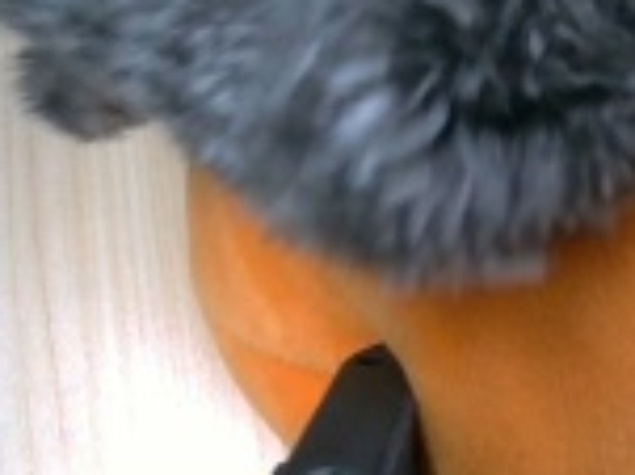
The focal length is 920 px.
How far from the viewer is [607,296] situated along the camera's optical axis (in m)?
0.072

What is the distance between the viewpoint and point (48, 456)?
0.200 metres

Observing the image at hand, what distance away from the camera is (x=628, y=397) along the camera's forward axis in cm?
7.3

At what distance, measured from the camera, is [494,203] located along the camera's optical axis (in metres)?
0.060

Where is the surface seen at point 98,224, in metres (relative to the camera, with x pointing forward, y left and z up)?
(0.236, 0.050, 0.002)

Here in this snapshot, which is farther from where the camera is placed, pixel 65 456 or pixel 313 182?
pixel 65 456

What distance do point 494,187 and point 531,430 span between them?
27 millimetres

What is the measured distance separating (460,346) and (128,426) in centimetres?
13.6

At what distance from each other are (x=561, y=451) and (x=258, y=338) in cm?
4.8

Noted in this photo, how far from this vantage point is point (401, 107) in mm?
60

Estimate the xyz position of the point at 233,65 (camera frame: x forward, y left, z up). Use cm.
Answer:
(6.9, 0.5, 1.2)

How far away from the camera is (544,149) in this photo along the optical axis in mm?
59

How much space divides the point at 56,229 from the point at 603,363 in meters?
0.185

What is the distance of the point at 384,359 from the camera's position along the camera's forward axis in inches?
3.78

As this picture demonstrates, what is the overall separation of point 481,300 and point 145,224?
167mm

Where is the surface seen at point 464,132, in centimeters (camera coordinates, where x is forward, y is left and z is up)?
(6.0, -1.0, 0.7)

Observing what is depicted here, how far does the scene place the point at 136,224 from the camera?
0.768 feet

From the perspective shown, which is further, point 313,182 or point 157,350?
point 157,350

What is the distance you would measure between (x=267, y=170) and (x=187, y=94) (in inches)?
0.41

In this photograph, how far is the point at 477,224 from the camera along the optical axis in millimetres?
60
